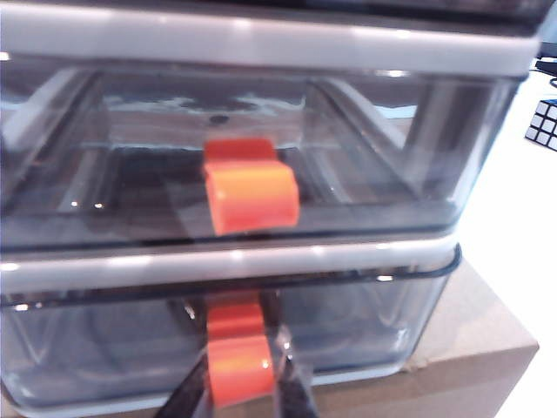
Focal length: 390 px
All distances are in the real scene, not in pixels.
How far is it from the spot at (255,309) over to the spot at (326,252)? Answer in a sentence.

They're about 25mm apart.

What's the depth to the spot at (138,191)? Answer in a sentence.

Its depth is about 95mm.

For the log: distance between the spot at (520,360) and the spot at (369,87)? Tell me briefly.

About 126mm, straight-line.

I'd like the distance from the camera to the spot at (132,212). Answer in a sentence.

Its depth is about 96mm.

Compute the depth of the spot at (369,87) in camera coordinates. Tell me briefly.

Approximately 89mm.

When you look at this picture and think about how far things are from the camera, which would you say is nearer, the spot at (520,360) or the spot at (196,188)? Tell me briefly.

The spot at (196,188), I think.

